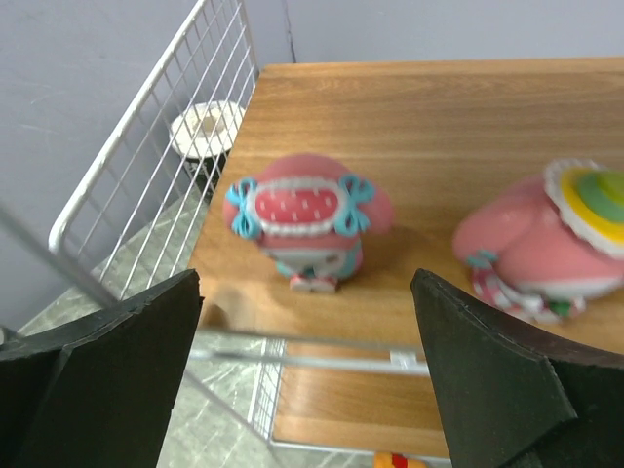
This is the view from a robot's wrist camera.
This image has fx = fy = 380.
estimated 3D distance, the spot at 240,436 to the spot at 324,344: 26.4 centimetres
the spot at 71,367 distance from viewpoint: 7.4 centimetres
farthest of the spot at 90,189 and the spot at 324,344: the spot at 324,344
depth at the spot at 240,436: 35.5 centimetres
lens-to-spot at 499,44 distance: 47.8 centimetres
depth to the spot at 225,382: 38.4 centimetres
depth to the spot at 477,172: 18.6 centimetres
